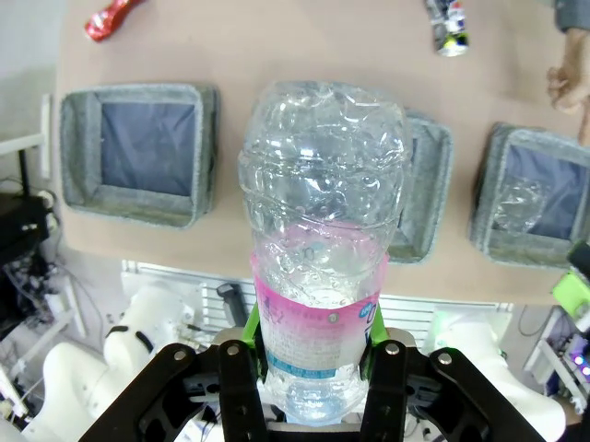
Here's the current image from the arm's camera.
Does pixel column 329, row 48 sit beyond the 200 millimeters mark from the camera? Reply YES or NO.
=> YES
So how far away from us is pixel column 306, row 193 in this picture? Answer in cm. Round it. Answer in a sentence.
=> Pixel column 306, row 193 sits 9 centimeters from the camera.
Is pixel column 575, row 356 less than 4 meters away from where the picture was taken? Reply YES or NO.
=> YES
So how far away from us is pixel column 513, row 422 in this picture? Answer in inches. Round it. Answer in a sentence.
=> The estimated depth of pixel column 513, row 422 from the camera is 3 inches.
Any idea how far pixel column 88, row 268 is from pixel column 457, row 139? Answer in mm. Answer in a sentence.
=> The estimated distance from pixel column 457, row 139 to pixel column 88, row 268 is 2081 millimeters.
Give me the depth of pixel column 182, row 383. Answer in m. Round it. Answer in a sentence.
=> From where the picture was taken, pixel column 182, row 383 is about 0.10 meters away.
